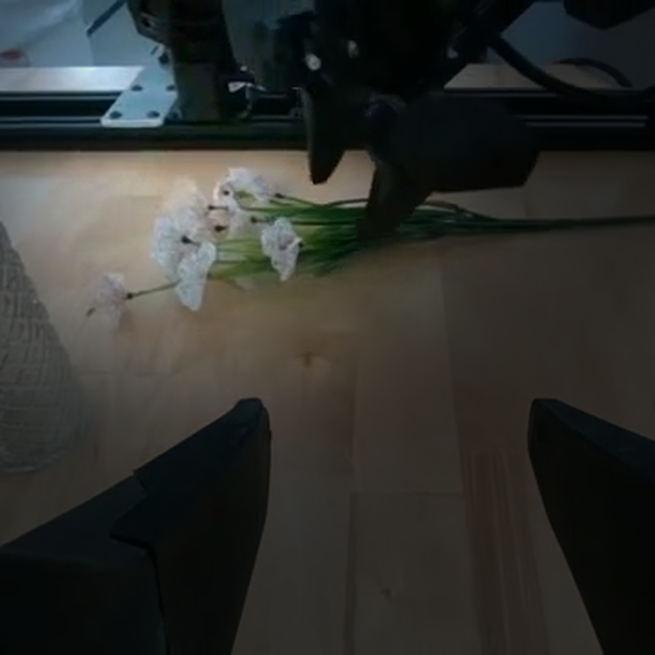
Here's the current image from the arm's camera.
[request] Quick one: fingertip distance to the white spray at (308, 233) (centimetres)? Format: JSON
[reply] {"estimate_cm": 25.0}
